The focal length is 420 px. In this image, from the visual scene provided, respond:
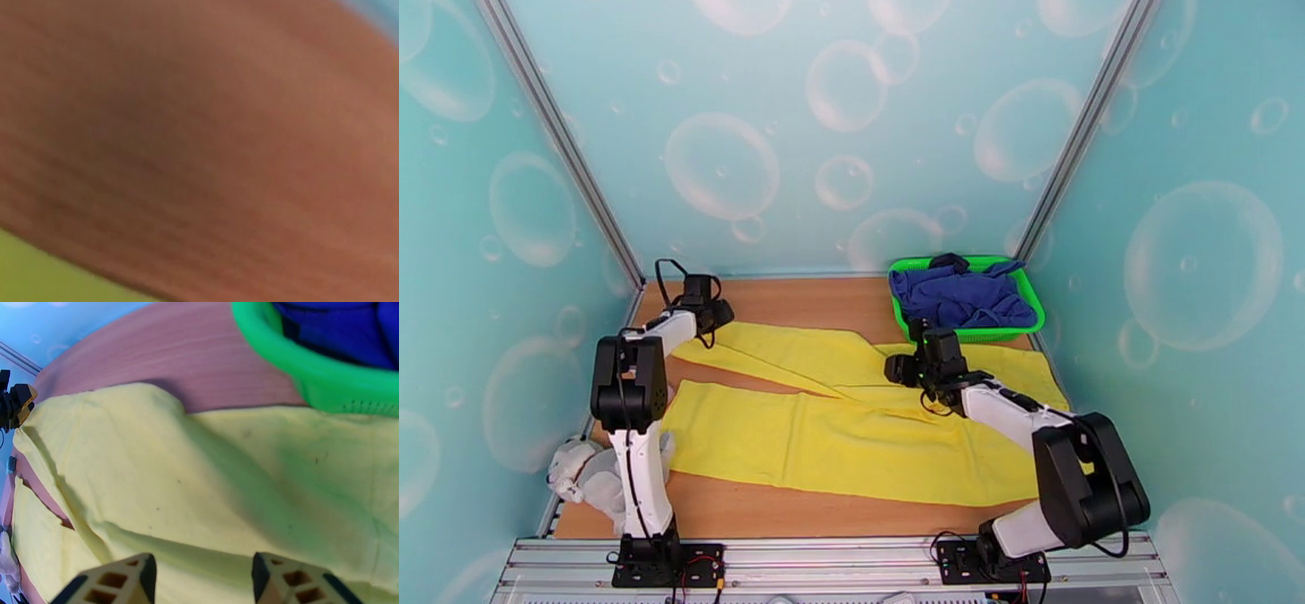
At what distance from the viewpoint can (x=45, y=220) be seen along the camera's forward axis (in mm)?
130

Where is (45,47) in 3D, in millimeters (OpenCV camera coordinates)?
(-56, -38, 142)

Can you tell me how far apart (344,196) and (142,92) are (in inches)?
3.89

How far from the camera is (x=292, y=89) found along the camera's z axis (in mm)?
178

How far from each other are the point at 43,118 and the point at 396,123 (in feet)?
0.56

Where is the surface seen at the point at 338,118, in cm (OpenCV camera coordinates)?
(6.4, -1.5, 18.4)

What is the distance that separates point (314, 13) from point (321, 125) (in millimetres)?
59

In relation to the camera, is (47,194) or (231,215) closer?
(47,194)

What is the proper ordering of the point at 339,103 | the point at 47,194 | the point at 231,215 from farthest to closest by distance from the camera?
the point at 339,103
the point at 231,215
the point at 47,194

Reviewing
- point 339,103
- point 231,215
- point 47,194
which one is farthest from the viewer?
point 339,103

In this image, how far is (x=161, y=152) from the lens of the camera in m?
0.15

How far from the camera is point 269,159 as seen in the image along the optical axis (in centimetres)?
16.6

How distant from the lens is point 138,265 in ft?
0.45

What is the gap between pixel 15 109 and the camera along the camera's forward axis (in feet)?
0.44

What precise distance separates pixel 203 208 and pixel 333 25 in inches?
4.64

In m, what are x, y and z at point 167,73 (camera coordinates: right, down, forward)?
(-0.012, -0.030, 0.157)

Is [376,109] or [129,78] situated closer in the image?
[129,78]

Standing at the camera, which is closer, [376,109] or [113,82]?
[113,82]

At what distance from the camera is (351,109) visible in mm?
189

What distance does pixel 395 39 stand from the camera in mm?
217

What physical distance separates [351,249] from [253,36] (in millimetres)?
103

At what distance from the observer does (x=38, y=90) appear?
0.451 feet

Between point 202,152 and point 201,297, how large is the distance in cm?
5.4
